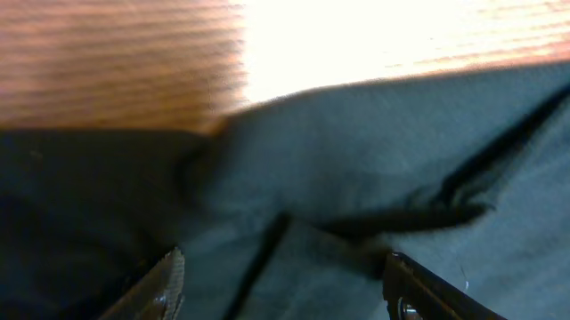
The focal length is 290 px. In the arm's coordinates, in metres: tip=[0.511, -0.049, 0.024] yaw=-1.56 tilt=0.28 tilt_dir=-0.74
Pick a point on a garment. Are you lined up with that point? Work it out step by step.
Garment: pixel (335, 177)
Where the gripper would land: (270, 222)
Gap right in the picture ~ 0.028 m
Gap up in the picture ~ 0.019 m
Picture right, in the arm's axes = (cos(yaw), sin(yaw)) = (cos(-1.56), sin(-1.56)) = (0.011, -1.000)
Picture up, in the arm's axes = (-sin(yaw), cos(yaw)) = (1.000, 0.011)
Move = gap right * picture right + gap up * picture up = 0.028 * (0.011, -1.000) + 0.019 * (1.000, 0.011) = (0.019, -0.028) m
Goal = tip + move = (0.511, -0.049) + (0.019, -0.028) = (0.530, -0.077) m
Length of the move = sqrt(0.019**2 + (-0.028)**2) = 0.034 m
Lined up (within 0.02 m)? 0.034 >= 0.02, so no
